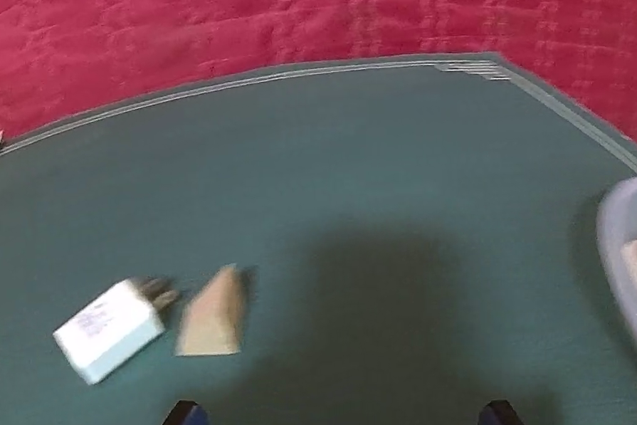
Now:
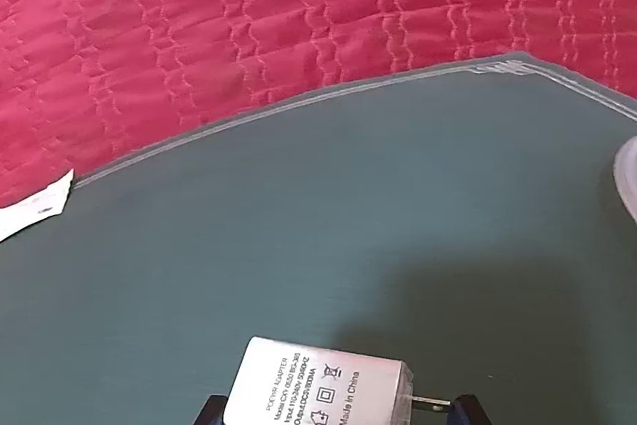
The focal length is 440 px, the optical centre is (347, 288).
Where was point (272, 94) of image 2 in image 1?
[221, 66]
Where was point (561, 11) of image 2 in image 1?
[542, 15]
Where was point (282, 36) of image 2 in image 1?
[240, 4]
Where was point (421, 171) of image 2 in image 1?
[378, 185]
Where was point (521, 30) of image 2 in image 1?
[496, 29]
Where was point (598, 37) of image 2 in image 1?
[575, 47]
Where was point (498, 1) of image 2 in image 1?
out of view
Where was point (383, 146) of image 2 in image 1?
[337, 146]
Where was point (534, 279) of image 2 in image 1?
[497, 341]
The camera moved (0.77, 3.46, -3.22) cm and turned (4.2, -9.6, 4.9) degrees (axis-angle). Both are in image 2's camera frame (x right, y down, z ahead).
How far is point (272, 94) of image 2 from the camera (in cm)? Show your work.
In image 1: (221, 66)
Lens distortion: too large to triangulate
Depth ≈ 53.0 cm
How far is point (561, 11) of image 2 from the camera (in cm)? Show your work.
In image 1: (542, 15)
Lens distortion: too large to triangulate
Depth ≈ 53.0 cm
